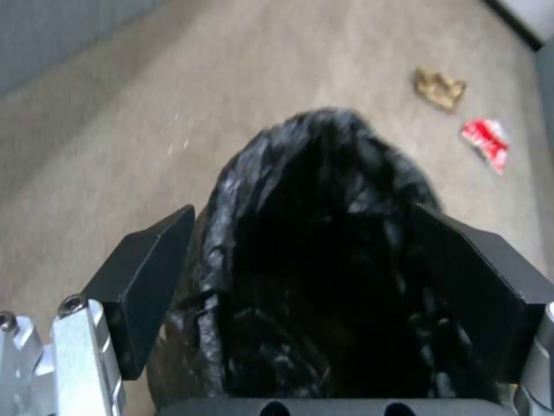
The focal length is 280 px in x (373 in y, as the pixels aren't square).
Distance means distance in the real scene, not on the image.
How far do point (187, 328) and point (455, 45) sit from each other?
136.7 cm

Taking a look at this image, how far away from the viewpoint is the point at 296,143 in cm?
24.8

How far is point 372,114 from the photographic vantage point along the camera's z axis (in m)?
0.764

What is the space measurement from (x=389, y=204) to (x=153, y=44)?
52.7 cm

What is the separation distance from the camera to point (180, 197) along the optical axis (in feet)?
1.570

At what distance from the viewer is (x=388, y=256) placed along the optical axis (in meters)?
0.302

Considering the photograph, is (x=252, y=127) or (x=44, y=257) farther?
(x=252, y=127)

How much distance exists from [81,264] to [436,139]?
2.932 ft

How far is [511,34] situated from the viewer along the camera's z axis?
1.462m

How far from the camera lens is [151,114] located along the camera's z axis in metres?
0.515

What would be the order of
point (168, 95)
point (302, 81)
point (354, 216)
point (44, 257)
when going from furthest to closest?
1. point (302, 81)
2. point (168, 95)
3. point (44, 257)
4. point (354, 216)

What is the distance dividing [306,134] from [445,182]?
0.682 metres

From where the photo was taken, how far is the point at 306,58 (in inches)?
29.30

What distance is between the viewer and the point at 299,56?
73.4cm

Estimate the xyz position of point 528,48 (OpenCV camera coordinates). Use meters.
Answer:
(1.309, -0.641, 1.481)

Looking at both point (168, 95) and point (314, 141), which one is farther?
point (168, 95)

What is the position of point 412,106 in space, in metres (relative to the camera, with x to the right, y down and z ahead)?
(0.403, -0.239, 0.855)

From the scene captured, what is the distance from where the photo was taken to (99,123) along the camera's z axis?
18.68 inches

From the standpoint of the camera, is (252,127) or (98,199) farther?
(252,127)

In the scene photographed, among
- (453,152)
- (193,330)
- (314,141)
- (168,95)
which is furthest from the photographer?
(453,152)

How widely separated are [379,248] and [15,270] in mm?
455

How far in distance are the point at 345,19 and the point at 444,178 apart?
46.8 cm

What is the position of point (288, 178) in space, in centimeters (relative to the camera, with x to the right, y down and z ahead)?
(0.8, -2.3, 26.6)
